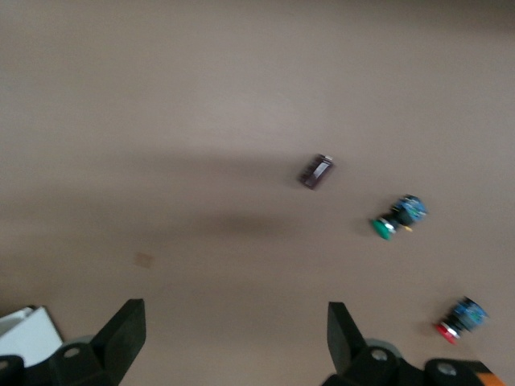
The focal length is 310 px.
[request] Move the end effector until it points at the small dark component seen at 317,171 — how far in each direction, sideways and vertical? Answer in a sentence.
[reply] The lateral and vertical move bringing the gripper in line with the small dark component seen at 317,171 is 10.1cm right and 5.8cm up.
